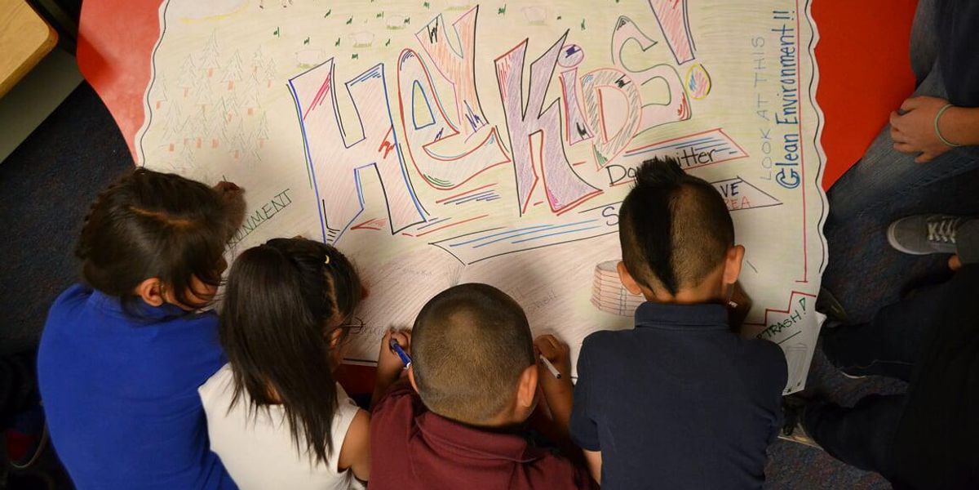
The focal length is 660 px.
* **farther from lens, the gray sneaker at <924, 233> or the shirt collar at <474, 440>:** gray sneaker
